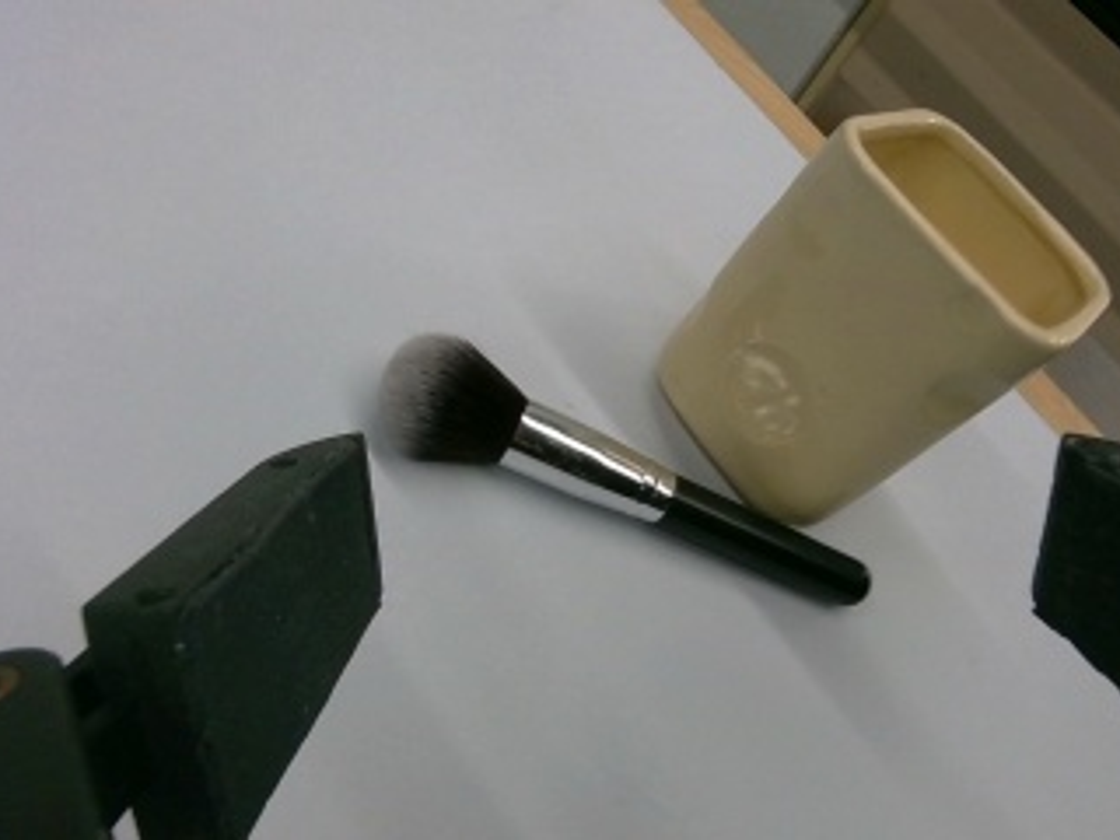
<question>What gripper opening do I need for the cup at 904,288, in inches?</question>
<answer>~3.0 inches.</answer>
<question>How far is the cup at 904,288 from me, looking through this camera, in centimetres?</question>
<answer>~18.9 centimetres.</answer>
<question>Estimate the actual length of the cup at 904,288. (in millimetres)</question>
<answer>~130 millimetres.</answer>
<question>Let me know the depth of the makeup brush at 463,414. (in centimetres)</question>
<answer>~19.9 centimetres.</answer>
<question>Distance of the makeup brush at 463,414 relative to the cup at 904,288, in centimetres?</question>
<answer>~11.7 centimetres.</answer>
